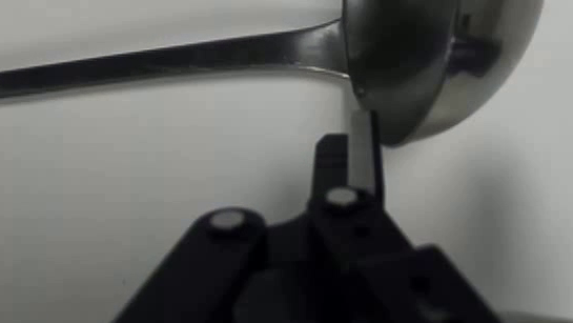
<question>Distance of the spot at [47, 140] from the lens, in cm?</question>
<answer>24.0cm.</answer>
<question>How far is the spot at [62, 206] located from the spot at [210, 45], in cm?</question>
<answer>7.2cm.</answer>
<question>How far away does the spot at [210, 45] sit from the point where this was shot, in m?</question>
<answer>0.224m.</answer>
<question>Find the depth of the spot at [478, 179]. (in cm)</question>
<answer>22.6cm.</answer>
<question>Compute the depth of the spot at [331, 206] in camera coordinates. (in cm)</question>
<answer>12.4cm.</answer>
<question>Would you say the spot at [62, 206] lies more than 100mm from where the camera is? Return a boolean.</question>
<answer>True</answer>
